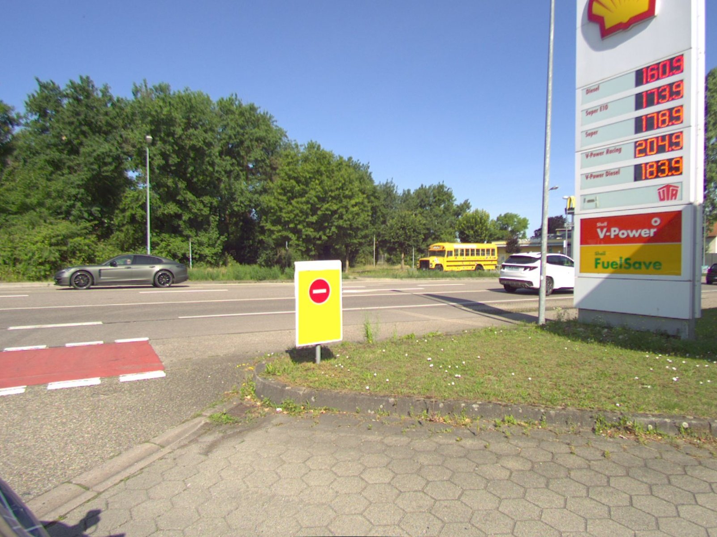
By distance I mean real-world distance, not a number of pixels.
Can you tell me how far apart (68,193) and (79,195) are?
3.30 metres

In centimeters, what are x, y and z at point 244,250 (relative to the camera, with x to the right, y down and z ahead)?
(-1097, -167, 4259)

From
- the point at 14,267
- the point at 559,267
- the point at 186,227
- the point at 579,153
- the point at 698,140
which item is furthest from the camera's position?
the point at 186,227

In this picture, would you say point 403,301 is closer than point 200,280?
Yes

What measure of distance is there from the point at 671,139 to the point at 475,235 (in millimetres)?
38179

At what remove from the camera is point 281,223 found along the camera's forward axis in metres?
32.8

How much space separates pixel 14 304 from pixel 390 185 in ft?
219

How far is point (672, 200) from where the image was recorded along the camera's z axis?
743 centimetres

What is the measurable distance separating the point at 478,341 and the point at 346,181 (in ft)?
85.6

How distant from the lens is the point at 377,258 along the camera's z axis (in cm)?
7503

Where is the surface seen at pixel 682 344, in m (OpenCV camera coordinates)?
(4.94, 1.12, 6.91)

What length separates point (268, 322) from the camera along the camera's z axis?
9.56m

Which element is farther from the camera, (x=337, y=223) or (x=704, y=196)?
(x=337, y=223)

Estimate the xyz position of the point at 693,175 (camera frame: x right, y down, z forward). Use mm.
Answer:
(5292, -1436, 7157)

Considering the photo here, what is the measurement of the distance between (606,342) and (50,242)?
27733 mm

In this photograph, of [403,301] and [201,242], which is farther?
[201,242]

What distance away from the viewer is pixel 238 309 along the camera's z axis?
1146 cm

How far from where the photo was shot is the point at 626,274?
26.5 ft

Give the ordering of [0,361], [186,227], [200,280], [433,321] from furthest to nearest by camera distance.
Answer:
[186,227] → [200,280] → [433,321] → [0,361]

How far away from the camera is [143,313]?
1036 centimetres

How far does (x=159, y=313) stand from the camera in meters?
10.4

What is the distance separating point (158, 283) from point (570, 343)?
1630 cm

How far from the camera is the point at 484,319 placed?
10.9 metres
